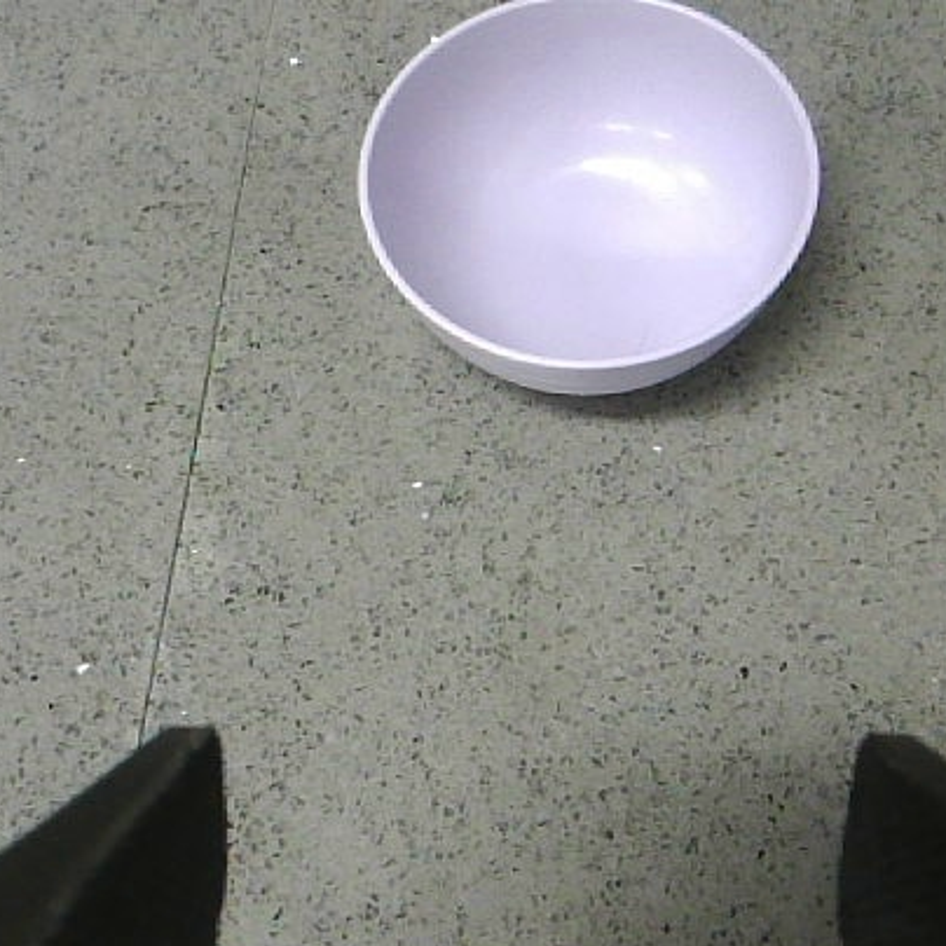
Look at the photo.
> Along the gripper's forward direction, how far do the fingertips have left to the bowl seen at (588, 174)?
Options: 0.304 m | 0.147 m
0.304 m
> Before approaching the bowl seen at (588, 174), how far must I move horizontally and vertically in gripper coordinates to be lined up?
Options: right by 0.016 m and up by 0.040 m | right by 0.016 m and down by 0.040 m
right by 0.016 m and up by 0.040 m
